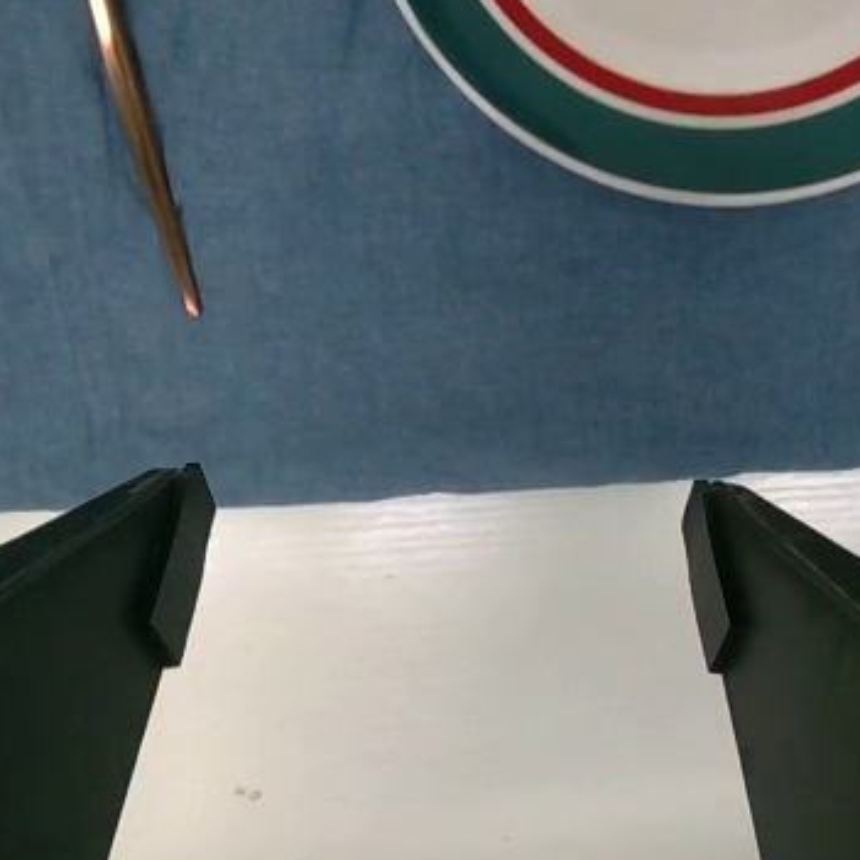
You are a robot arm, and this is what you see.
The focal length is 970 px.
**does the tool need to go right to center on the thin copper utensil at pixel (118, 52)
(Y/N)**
N

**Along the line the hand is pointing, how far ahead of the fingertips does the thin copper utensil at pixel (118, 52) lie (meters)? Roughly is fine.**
0.15 meters more.

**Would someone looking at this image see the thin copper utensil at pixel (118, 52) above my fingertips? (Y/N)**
Y.

